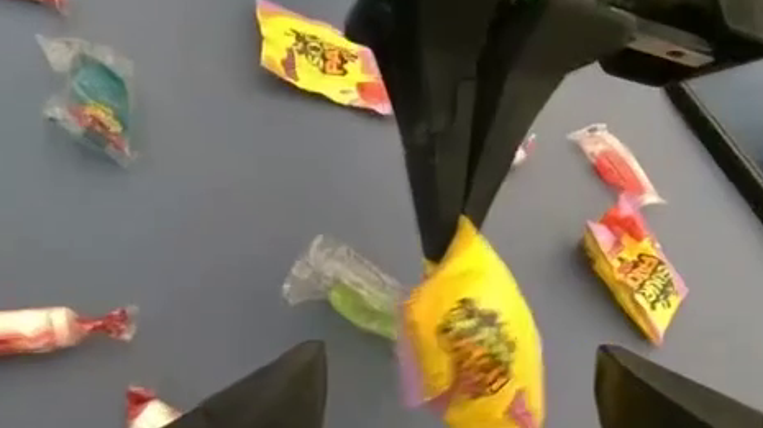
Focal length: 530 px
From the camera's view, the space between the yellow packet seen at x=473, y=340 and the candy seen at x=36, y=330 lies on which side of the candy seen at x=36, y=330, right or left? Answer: right
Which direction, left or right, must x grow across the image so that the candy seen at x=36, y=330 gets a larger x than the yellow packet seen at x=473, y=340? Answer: left
